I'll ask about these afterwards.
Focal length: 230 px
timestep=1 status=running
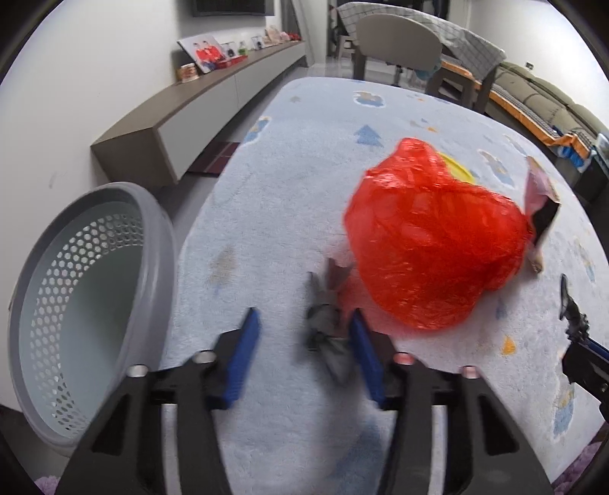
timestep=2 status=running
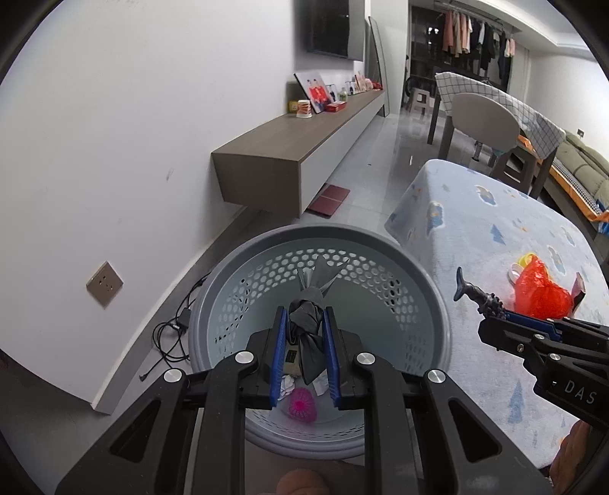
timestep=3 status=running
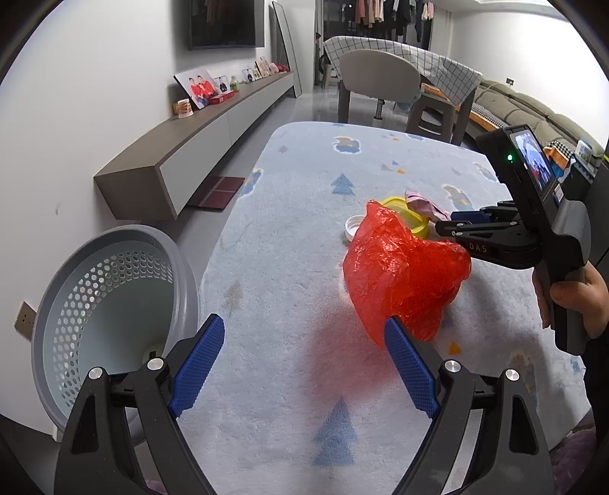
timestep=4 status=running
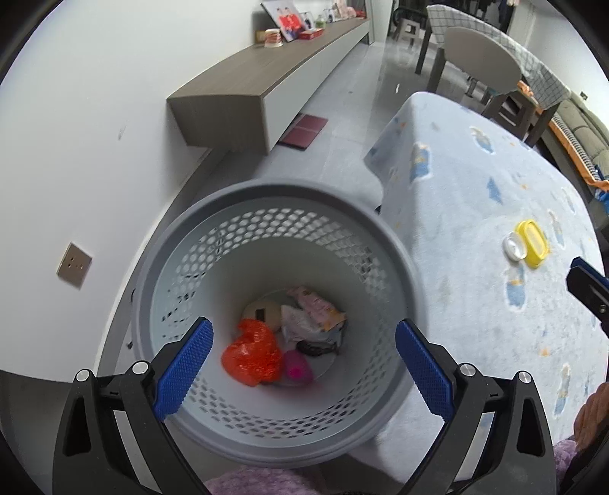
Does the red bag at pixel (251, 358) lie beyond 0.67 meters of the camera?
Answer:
nope
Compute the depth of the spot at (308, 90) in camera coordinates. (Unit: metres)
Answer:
0.726
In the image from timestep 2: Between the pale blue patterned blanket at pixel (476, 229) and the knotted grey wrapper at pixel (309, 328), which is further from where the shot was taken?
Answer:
pale blue patterned blanket
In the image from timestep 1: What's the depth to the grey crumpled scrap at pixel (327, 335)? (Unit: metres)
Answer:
0.106
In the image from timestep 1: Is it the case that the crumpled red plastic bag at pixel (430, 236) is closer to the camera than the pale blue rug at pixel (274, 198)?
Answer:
yep
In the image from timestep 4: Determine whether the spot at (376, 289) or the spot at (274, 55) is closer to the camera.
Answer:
spot at (376, 289)
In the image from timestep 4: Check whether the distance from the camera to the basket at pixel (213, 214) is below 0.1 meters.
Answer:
nope
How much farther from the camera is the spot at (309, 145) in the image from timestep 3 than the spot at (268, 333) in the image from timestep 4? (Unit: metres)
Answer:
0.063
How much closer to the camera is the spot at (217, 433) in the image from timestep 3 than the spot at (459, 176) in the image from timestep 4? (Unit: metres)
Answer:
0.146
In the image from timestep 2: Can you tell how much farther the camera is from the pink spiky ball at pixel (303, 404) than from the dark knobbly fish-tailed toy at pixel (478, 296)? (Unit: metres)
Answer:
0.227
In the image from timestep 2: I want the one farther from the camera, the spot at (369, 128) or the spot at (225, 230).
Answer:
spot at (369, 128)
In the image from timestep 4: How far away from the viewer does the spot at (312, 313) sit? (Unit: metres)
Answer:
0.379
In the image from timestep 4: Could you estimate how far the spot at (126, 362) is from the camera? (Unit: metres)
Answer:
0.534
